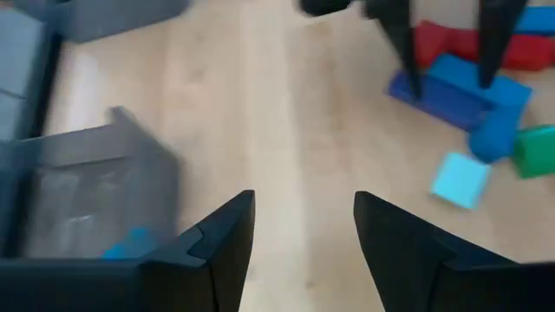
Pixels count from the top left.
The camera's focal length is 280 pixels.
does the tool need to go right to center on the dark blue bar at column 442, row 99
yes
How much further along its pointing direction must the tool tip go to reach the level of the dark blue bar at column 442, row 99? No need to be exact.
about 14 cm
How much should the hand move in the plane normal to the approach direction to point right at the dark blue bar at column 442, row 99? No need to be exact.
13 cm to the right / 2 cm up
